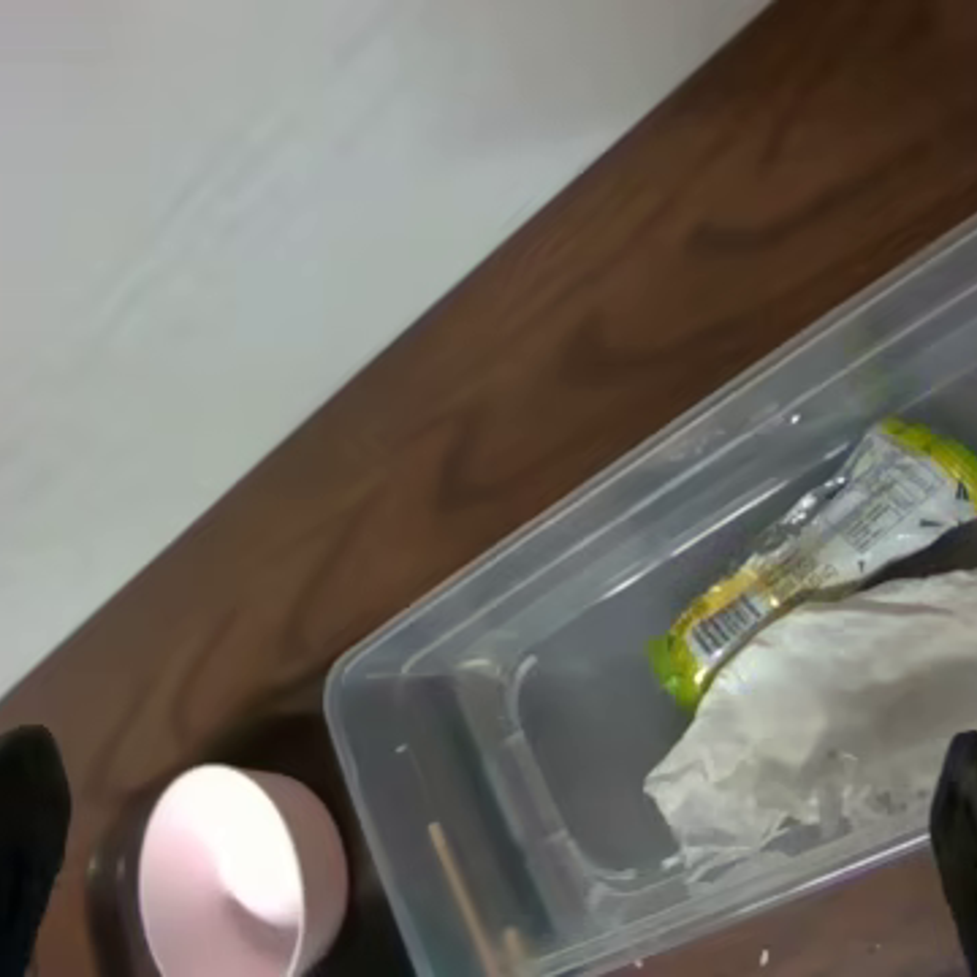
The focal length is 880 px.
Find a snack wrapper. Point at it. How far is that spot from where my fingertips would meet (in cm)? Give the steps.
Where the fingertips would meet: pixel (486, 808), depth ≈ 9.5 cm
Snack wrapper: pixel (915, 487), depth ≈ 30.0 cm
Ahead = object depth - fingertip depth = 30.0 - 9.5 = 20.5 cm
Right of the fingertips ≈ 14.6 cm
Down from the fingertips ≈ -3.4 cm
Straight-line distance = √(ahead² + right² + down²) = √(20.5² + 14.6² + (-3.4)²) = 25.4 cm
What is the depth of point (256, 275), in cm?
39.1
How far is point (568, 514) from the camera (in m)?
0.297
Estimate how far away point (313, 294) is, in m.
0.416
